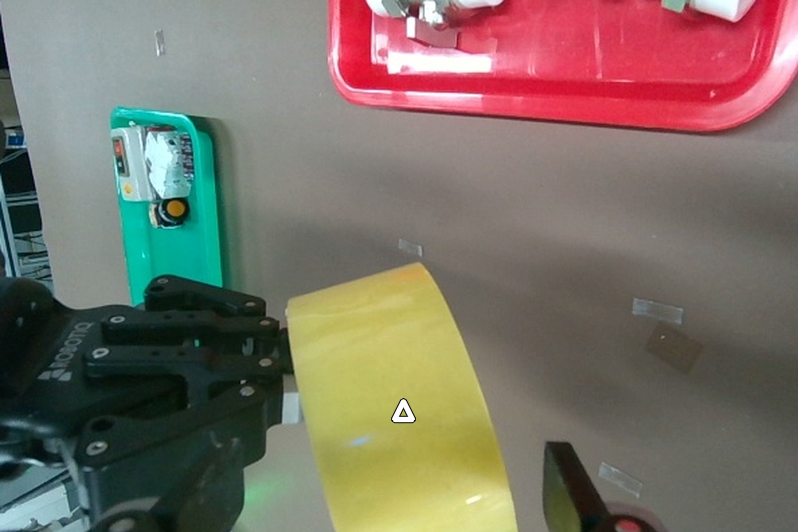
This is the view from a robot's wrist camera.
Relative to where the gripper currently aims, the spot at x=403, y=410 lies 0 mm right and 5 mm up.
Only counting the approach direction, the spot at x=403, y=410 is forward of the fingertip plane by 23 mm.
